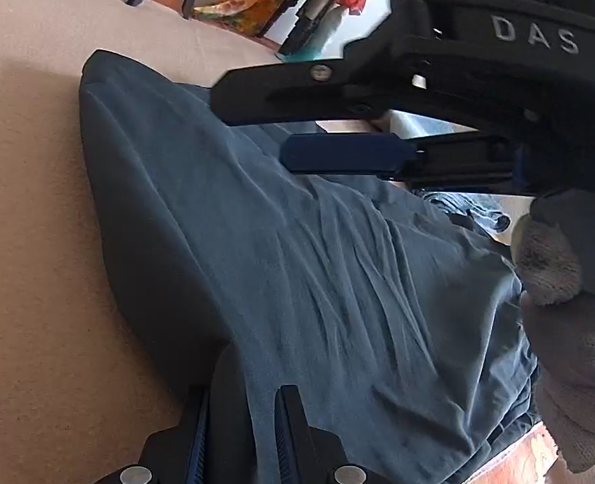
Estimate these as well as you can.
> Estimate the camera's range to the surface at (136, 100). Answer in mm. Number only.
203
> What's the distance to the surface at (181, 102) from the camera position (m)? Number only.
0.223
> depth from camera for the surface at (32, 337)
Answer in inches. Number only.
4.4
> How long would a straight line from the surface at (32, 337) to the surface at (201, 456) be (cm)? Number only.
7.4
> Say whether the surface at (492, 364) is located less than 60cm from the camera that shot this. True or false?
True.
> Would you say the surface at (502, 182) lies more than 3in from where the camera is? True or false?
True.
